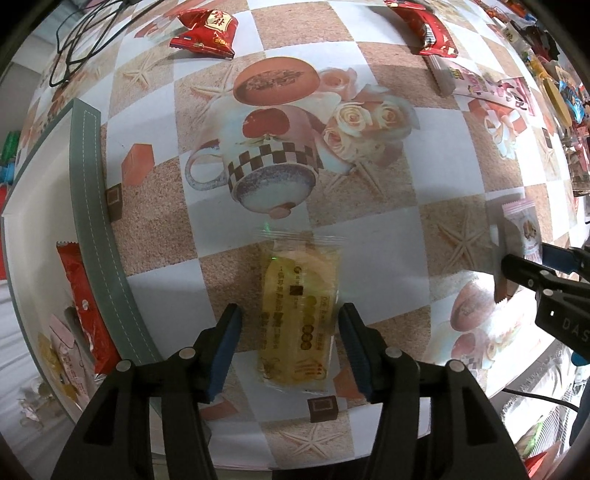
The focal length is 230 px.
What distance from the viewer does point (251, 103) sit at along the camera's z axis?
93 mm

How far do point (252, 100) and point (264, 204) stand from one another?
0.176 ft

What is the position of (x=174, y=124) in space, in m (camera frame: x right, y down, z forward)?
(-0.060, -0.065, 0.093)

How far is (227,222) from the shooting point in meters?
0.10

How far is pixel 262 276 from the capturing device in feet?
0.32

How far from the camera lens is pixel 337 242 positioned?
99 millimetres

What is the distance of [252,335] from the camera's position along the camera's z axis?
0.10 m

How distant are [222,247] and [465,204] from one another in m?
0.13

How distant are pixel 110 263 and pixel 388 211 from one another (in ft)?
0.49

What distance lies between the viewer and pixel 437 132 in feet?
0.30

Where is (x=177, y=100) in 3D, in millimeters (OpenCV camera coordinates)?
(-61, -81, 92)

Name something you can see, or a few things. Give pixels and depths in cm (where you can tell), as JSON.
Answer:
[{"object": "red packet", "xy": [83, 306]}, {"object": "counter", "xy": [387, 236], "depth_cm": 9.8}, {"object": "yellow snack pack", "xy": [297, 317], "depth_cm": 9.7}]

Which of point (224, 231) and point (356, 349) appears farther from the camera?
point (224, 231)

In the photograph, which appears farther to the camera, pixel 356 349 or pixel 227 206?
pixel 227 206

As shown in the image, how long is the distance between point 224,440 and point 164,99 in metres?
0.21

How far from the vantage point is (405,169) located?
0.313ft

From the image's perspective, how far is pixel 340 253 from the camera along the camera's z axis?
0.10 meters
